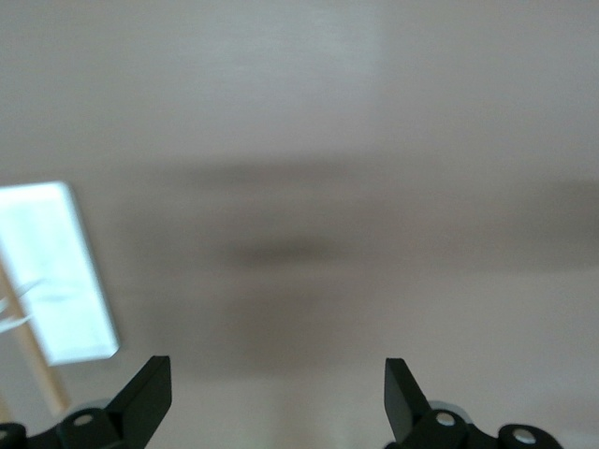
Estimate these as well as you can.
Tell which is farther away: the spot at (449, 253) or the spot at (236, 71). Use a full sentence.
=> Between the spot at (236, 71) and the spot at (449, 253), the one that lies farther from the camera is the spot at (449, 253).
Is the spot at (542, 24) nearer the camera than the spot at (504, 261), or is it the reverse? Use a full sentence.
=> When the spot at (542, 24) and the spot at (504, 261) are compared by distance to the camera, the closer is the spot at (542, 24).
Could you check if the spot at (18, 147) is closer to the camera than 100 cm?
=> Yes.
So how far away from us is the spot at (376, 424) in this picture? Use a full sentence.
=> The spot at (376, 424) lies at roughly 57.2 cm from the camera.
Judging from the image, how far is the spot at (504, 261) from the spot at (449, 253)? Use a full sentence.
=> The 3D distance between the spot at (504, 261) and the spot at (449, 253) comes to 7.8 cm.
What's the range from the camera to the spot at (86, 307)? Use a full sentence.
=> The range from the camera to the spot at (86, 307) is 45.9 cm.
